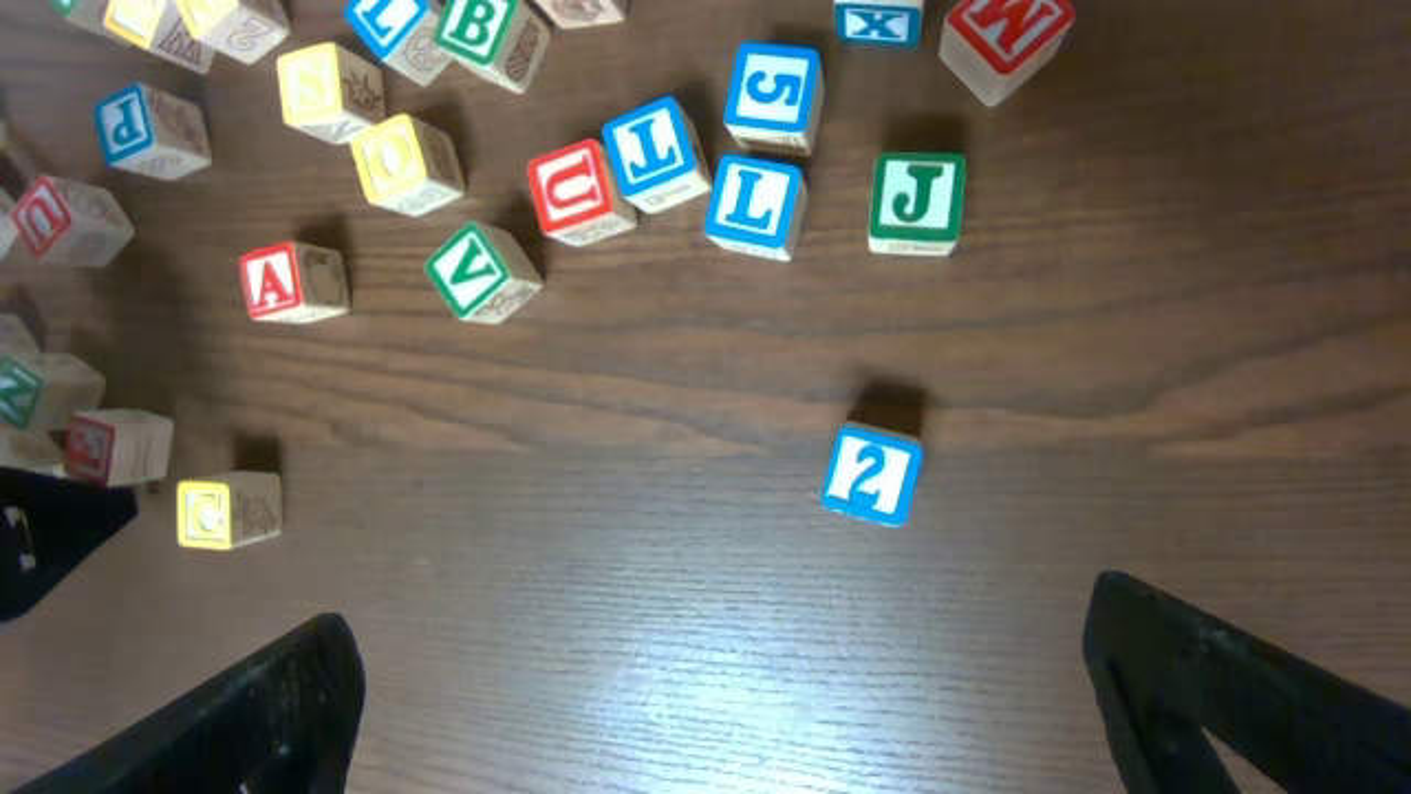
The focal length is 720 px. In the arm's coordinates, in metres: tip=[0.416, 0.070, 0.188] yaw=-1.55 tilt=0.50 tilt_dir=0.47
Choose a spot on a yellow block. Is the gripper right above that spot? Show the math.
Yellow block: pixel (384, 144)
Where the gripper would land: (816, 491)
Offset right in the picture: about -0.172 m
Offset up in the picture: about 0.141 m
Picture right, in the arm's axes = (cos(yaw), sin(yaw)) = (cos(-1.55), sin(-1.55)) = (0.021, -1.000)
Picture up, in the arm's axes = (-sin(yaw), cos(yaw)) = (1.000, 0.021)
Move = offset right * picture right + offset up * picture up = -0.172 * (0.021, -1.000) + 0.141 * (1.000, 0.021) = (0.137, 0.175) m
New position = tip + move = (0.416, 0.070) + (0.137, 0.175) = (0.553, 0.245) m
Distance to move = sqrt(0.137^2 + 0.175^2) = 0.222 m
Lined up (within 0.02 m)? 0.222 >= 0.02, so no
